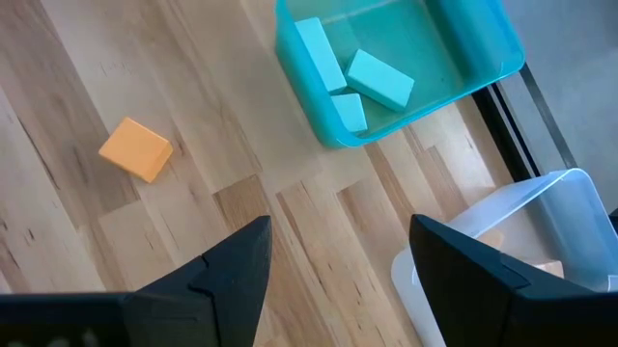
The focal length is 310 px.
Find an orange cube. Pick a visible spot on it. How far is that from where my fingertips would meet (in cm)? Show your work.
Where the fingertips would meet: at (345, 228), depth ≈ 10.9 cm
Orange cube: at (135, 149), depth ≈ 19.8 cm
Ahead = object depth - fingertip depth = 19.8 - 10.9 = 8.9 cm
Right of the fingertips ≈ -12.5 cm
Down from the fingertips ≈ -3.5 cm
Straight-line distance = √(ahead² + right² + down²) = √(8.9² + (-12.5)² + (-3.5)²) = 15.7 cm
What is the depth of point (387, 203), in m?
0.280
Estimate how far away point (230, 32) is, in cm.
25.6
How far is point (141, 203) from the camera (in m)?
0.220
